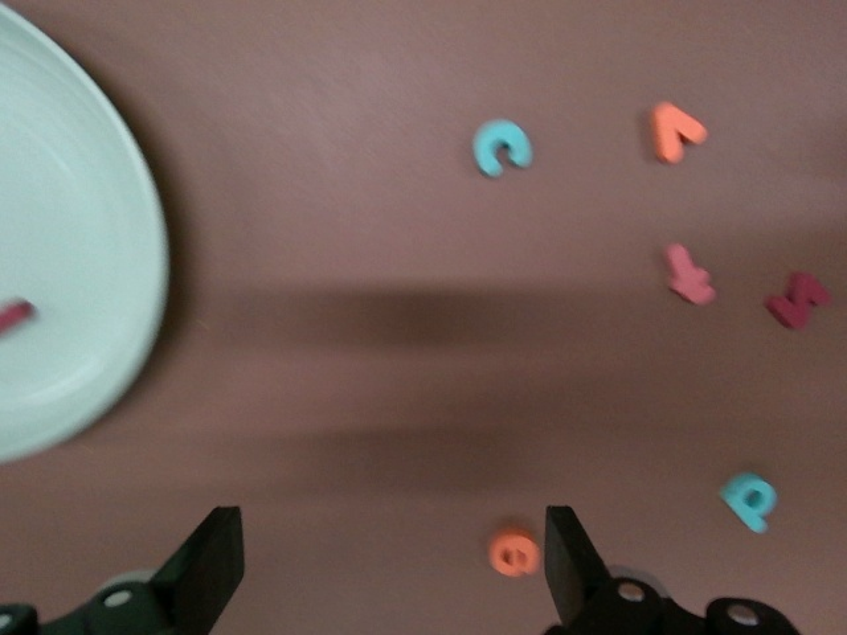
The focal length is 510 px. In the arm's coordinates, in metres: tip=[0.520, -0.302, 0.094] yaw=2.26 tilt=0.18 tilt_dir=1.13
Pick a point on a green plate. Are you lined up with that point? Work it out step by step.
Green plate: at (84, 238)
Spot straight below the gripper: (391, 397)
Offset right in the image ≈ -0.133 m
Offset up in the image ≈ 0.085 m
Image right, in the arm's axes = (cos(yaw), sin(yaw)) = (cos(2.26), sin(2.26)) = (-0.636, 0.772)
Image up, in the arm's axes = (-sin(yaw), cos(yaw)) = (-0.772, -0.636)
Move = offset right × image right + offset up × image up = -0.133 × (-0.636, 0.772) + 0.085 × (-0.772, -0.636) = (0.019, -0.157) m
Target = tip + move = (0.520, -0.302) + (0.019, -0.157) = (0.539, -0.459) m
Length of the move = √(0.019² + (-0.157)²) = 0.158 m
Lined up (within 0.02 m)? 0.158 ≥ 0.02, so no
